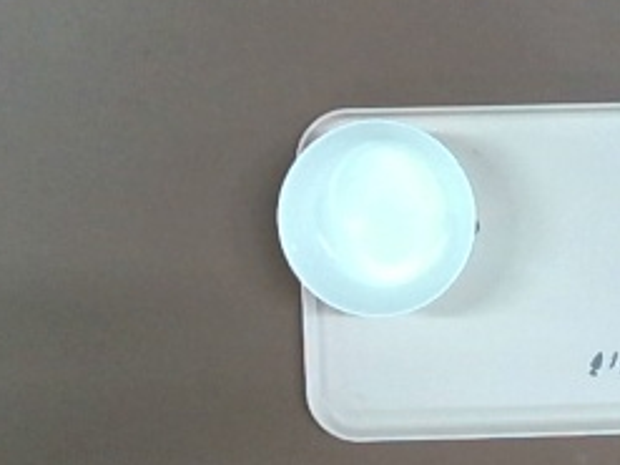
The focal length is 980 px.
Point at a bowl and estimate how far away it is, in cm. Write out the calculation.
Location: (375, 207)
Endpoints: (277, 218), (475, 218)
Size in pixels = 475 - 277 = 198 px
True size ≈ 12.0 cm
Distance from the camera = focal length × true size / size in pixels = 980 × 12.0 / 198 = 59.4 cm
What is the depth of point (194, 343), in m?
0.65
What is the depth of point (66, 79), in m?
0.63
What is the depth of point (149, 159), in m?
0.63
